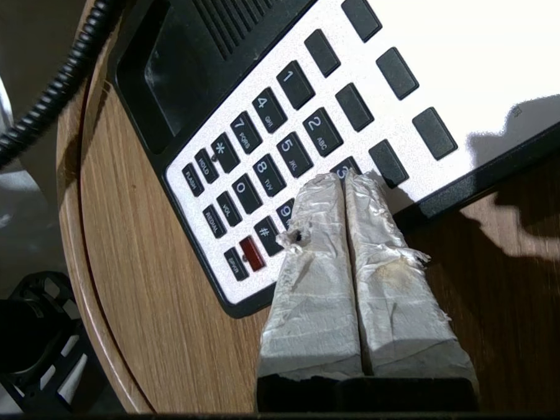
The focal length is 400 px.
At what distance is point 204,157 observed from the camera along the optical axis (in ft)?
0.58

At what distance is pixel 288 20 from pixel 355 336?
0.365 ft

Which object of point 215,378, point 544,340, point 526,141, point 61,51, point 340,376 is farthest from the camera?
point 61,51

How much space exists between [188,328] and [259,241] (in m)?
0.11

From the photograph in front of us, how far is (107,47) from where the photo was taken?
24.3cm

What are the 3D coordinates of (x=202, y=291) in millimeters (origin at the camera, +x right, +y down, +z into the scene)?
(-45, 48, 241)

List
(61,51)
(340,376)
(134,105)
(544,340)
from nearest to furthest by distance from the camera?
(340,376), (544,340), (134,105), (61,51)

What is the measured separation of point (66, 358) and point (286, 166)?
1.631ft

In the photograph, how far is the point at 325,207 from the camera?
100mm

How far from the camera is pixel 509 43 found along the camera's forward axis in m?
0.10

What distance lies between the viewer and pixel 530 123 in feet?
0.34

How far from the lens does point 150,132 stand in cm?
20.6

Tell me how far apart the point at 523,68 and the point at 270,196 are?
3.76 inches

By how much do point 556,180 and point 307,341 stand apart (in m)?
0.12

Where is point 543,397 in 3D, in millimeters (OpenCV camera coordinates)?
(106, 76, 153)

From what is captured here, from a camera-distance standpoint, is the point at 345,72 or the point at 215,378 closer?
the point at 345,72

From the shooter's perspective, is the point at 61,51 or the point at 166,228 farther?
the point at 61,51

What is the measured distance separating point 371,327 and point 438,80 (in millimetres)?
78

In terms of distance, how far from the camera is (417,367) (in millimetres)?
66

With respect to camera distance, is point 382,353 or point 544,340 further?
point 544,340

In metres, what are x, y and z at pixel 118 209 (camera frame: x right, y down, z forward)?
(-0.107, -0.001, 0.272)

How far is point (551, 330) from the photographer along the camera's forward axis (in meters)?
0.15

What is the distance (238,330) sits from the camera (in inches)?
9.09
